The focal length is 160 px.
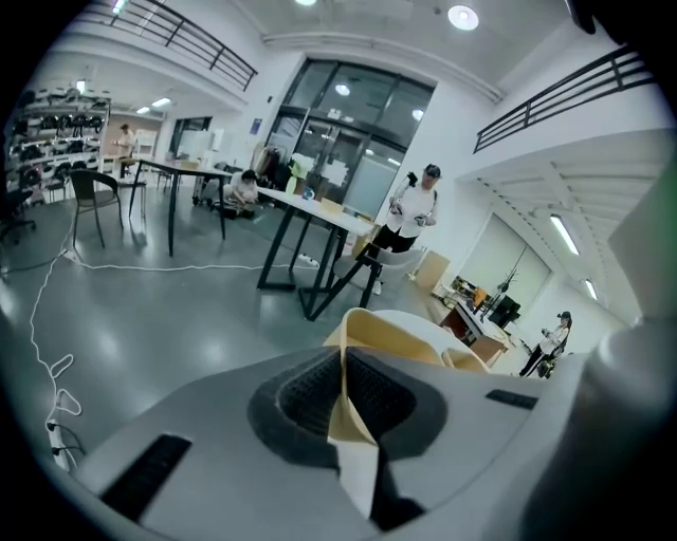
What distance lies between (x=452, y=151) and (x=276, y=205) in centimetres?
437.0

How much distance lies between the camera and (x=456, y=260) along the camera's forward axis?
331.7 centimetres

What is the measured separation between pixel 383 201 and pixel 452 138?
212.5cm

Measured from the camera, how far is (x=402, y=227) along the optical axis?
1.628 m

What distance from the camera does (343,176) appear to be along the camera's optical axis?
3.434m

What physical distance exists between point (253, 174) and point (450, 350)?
3.039 meters

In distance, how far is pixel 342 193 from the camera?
3.568 m

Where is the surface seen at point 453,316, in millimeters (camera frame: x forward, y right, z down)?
(1598, 1303, 574)

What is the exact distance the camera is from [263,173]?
10.429 feet

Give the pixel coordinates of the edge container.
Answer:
(394, 336)

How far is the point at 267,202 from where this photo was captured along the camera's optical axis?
3.757m

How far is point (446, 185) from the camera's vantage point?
2.819m

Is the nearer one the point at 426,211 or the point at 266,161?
the point at 426,211

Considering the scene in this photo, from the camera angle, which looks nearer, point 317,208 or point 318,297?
point 317,208

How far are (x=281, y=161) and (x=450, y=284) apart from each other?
16.837ft

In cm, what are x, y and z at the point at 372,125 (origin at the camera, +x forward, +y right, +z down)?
(285.3, 70.6, -321.3)

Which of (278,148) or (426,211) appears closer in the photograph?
(426,211)

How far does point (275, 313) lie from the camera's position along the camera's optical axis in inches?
42.20

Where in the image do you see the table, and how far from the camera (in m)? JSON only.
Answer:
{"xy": [408, 317], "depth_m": 0.399}
